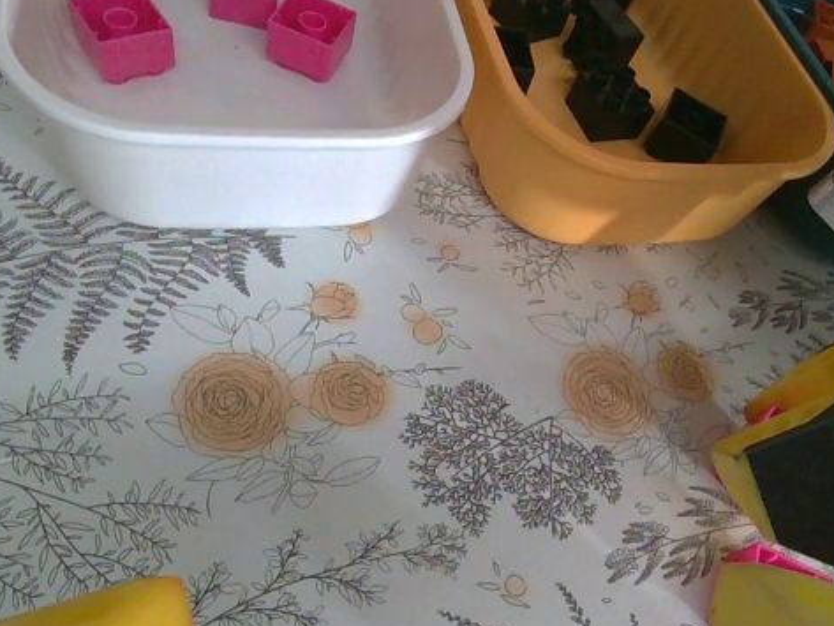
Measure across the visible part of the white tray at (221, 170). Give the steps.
True size ≈ 15.3 cm
Opposite edges: (6, 79), (471, 79)
Size in pixels = 471 − 6 = 465 px
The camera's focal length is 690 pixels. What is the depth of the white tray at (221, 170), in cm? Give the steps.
Depth = focal length × true size / size in pixels = 690 × 15.3 / 465 = 22.7 cm
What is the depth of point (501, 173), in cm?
29.6
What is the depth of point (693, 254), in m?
0.336
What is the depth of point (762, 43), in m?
0.336
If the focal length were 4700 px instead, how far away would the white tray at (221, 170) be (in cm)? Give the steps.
Depth = focal length × true size / size in pixels = 4700 × 15.3 / 465 = 154.6 cm
